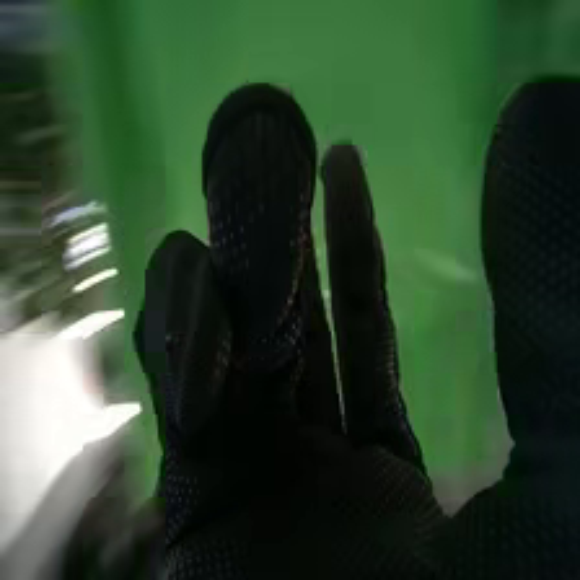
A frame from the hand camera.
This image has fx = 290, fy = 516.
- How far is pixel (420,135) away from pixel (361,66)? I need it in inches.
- 10.9 in
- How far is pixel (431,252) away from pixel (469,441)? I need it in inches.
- 19.7 in
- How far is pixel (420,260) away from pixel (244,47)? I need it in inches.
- 32.8 in
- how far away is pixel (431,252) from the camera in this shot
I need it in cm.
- 117.7 cm
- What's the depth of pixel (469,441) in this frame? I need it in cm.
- 124.8 cm
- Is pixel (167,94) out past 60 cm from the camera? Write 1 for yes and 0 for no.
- 1
